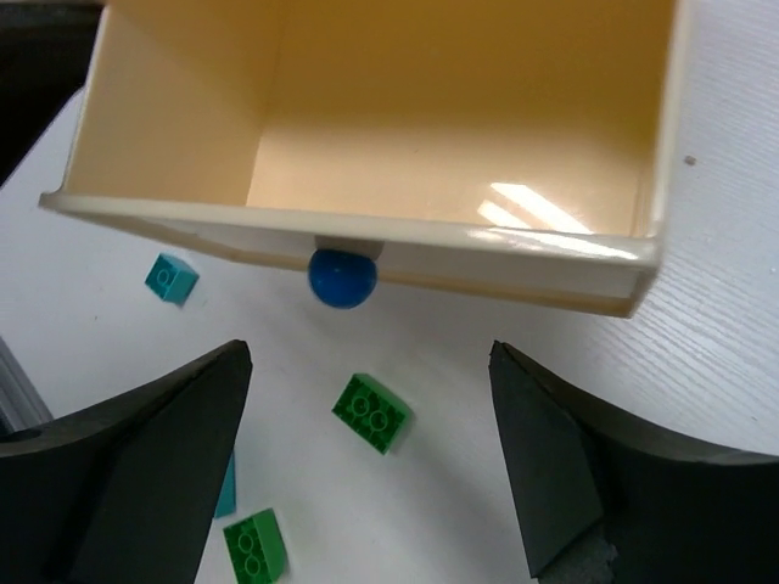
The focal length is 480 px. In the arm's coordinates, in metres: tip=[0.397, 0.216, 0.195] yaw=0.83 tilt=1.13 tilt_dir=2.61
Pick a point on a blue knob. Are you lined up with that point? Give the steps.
Blue knob: pixel (342, 276)
Spot straight below the gripper: (489, 375)
Error right in the picture ≈ 0.004 m
Error up in the picture ≈ 0.018 m
Picture right, in the arm's axes = (cos(yaw), sin(yaw)) = (cos(0.83), sin(0.83)) = (0.675, 0.738)
Picture up, in the arm's axes = (-sin(yaw), cos(yaw)) = (-0.738, 0.675)
Move = error right · picture right + error up · picture up = 0.004 · (0.675, 0.738) + 0.018 · (-0.738, 0.675) = (-0.011, 0.015) m
Goal = tip + move = (0.397, 0.216) + (-0.011, 0.015) = (0.386, 0.231) m
Length of the move = √((-0.011)² + 0.015²) = 0.019 m
Lined up (within 0.02 m)? 0.019 < 0.02, so yes
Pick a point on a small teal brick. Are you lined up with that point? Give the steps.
Small teal brick: pixel (172, 279)
Spot straight below the gripper: (489, 375)
Error right in the picture ≈ -0.269 m
Error up in the picture ≈ 0.084 m
Picture right, in the arm's axes = (cos(yaw), sin(yaw)) = (cos(0.83), sin(0.83)) = (0.675, 0.738)
Picture up, in the arm's axes = (-sin(yaw), cos(yaw)) = (-0.738, 0.675)
Move = error right · picture right + error up · picture up = -0.269 · (0.675, 0.738) + 0.084 · (-0.738, 0.675) = (-0.244, -0.142) m
Goal = tip + move = (0.397, 0.216) + (-0.244, -0.142) = (0.153, 0.074) m
Length of the move = √((-0.244)² + (-0.142)²) = 0.282 m
Lined up (within 0.02 m)? 0.282 ≥ 0.02, so no
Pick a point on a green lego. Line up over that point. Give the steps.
Green lego: pixel (371, 410)
Spot straight below the gripper: (489, 375)
Error right in the picture ≈ -0.077 m
Error up in the picture ≈ -0.023 m
Picture right, in the arm's axes = (cos(yaw), sin(yaw)) = (cos(0.83), sin(0.83)) = (0.675, 0.738)
Picture up, in the arm's axes = (-sin(yaw), cos(yaw)) = (-0.738, 0.675)
Move = error right · picture right + error up · picture up = -0.077 · (0.675, 0.738) + (-0.023) · (-0.738, 0.675) = (-0.035, -0.072) m
Goal = tip + move = (0.397, 0.216) + (-0.035, -0.072) = (0.362, 0.144) m
Length of the move = √((-0.035)² + (-0.072)²) = 0.080 m
Lined up already (within 0.02 m)? 0.080 ≥ 0.02, so no
